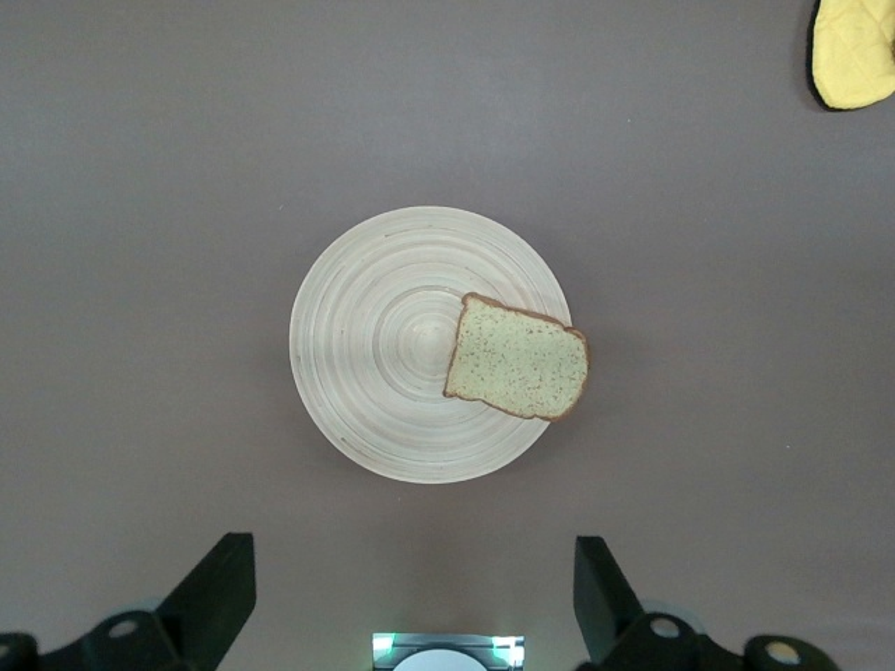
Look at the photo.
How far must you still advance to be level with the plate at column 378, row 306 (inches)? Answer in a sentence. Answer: The approach depth from the fingertips to the plate at column 378, row 306 is about 16.8 inches.
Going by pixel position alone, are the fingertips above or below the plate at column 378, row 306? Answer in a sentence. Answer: The fingertips appear below the plate at column 378, row 306 in the photo.
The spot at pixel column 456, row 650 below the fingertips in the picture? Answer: Yes.
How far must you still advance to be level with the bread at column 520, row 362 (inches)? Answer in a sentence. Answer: The approach depth from the fingertips to the bread at column 520, row 362 is about 15.6 inches.
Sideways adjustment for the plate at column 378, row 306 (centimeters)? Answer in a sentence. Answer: Lining my fingers up with the plate at column 378, row 306 takes a sideways move of 6.9 centimeters to the left.
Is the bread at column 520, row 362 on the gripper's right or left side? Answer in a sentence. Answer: Compared with the jaws, the bread at column 520, row 362 is off to the right.
